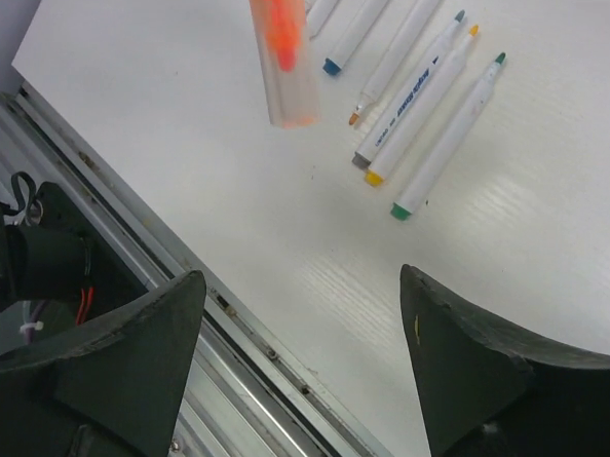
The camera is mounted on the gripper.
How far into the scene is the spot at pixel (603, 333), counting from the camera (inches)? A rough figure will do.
8 inches.
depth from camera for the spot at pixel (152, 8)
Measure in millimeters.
376 millimeters.
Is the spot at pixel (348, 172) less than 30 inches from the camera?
Yes.
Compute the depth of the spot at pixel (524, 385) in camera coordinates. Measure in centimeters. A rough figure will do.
6 centimeters.
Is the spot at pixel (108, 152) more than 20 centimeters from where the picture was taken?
Yes.
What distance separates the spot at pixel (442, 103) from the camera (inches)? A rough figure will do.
10 inches.
